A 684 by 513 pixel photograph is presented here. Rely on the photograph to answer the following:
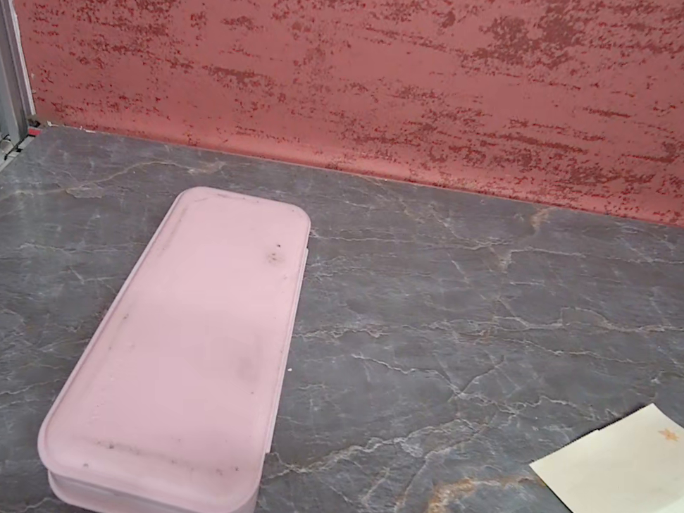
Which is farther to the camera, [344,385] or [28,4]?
[28,4]

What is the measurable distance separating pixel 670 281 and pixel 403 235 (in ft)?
0.64

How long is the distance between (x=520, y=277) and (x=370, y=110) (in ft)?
0.60

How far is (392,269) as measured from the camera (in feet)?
1.11

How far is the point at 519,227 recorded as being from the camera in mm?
415

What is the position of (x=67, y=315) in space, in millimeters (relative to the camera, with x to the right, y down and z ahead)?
(-153, 30, 239)

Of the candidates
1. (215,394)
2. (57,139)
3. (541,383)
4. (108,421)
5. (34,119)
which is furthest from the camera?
(34,119)

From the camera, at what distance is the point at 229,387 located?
197mm

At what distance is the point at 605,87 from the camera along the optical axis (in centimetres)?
43.6

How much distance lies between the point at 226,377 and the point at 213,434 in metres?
0.03

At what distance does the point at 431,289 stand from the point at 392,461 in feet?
0.43

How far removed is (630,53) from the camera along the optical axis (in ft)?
1.39

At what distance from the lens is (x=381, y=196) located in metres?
0.41

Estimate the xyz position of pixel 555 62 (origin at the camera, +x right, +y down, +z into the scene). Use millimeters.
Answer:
(156, -137, 424)

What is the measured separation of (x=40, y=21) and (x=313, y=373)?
1.225 feet

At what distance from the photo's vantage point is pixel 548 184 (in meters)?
0.48

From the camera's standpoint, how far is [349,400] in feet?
0.80

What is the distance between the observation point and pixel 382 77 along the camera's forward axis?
0.42 meters

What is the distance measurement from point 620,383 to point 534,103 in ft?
0.75

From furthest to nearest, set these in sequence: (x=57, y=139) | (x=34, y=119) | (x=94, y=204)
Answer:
1. (x=34, y=119)
2. (x=57, y=139)
3. (x=94, y=204)

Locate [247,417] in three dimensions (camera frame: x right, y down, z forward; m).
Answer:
(-0.040, 0.062, 0.188)

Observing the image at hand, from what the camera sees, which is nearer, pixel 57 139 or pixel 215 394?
pixel 215 394

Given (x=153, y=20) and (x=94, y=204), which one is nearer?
(x=94, y=204)
